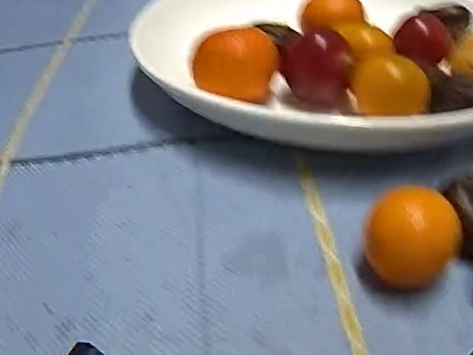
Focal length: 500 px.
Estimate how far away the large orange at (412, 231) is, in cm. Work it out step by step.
Real size ≈ 3.6 cm
Endpoints: (412, 187), (412, 289)
Size in pixels = 289 - 187 = 102 px
Distance from the camera = focal length * real size / size in pixels = 500 * 3.6 / 102 = 17.6 cm
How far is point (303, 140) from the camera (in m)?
0.223
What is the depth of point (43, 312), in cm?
17.6
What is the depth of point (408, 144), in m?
0.223
